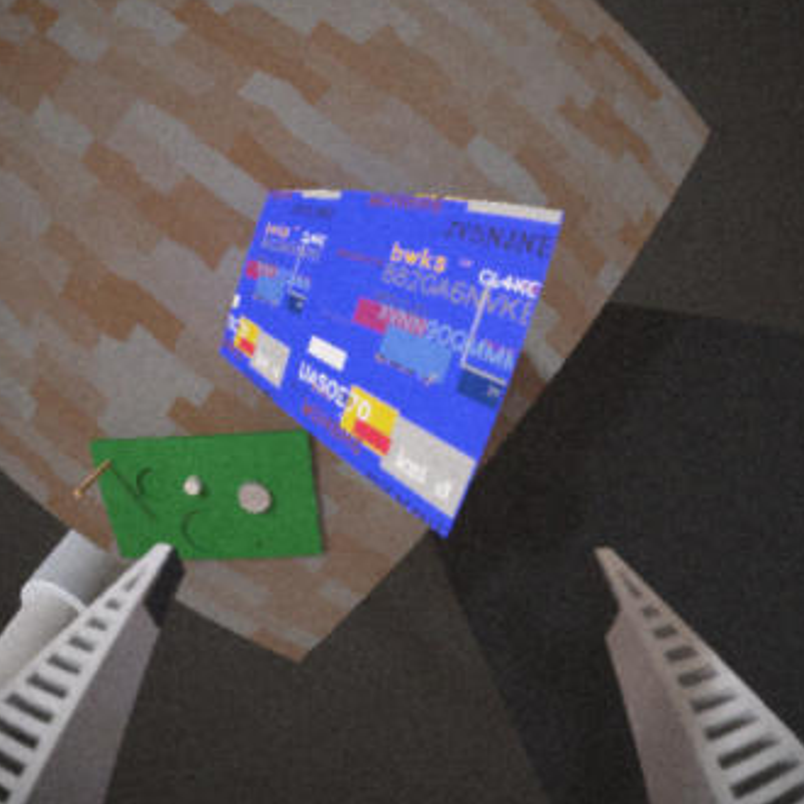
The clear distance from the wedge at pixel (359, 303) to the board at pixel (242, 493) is 3.4 cm.
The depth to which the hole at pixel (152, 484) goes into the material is 0.4 cm.
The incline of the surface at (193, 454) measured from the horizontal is 0°.
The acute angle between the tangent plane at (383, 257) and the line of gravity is 34°.
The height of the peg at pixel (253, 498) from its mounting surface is 0.7 cm.
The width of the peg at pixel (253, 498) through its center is 2.3 cm.
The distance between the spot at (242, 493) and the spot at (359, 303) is 18.3 cm.
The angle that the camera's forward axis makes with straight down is 19°.
